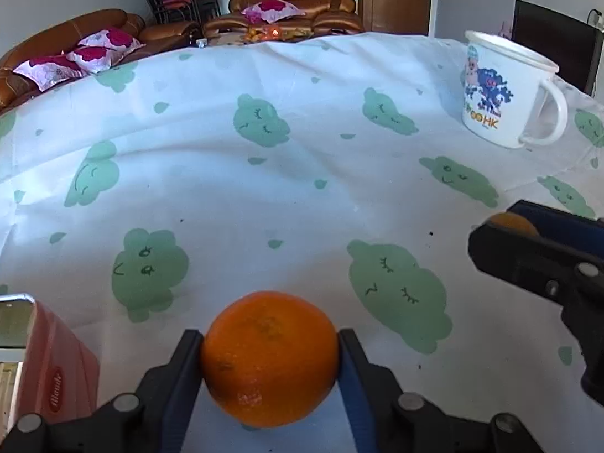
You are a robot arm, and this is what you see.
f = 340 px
quick depth q: does the large orange at (x=270, y=354) need to go farther from the cam or closer to the cam to get to the white cartoon mug? Format: JSON -> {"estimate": "farther"}
Which horizontal direction in the frame leads the large orange at (x=270, y=354) to the white cartoon mug? Format: JSON -> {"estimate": "right"}
is the white cartoon mug down or up from the large orange at (x=270, y=354) in the frame
Format: JSON -> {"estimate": "up"}
Compared with 4 inches, is the large orange at (x=270, y=354) narrower? Format: JSON -> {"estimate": true}
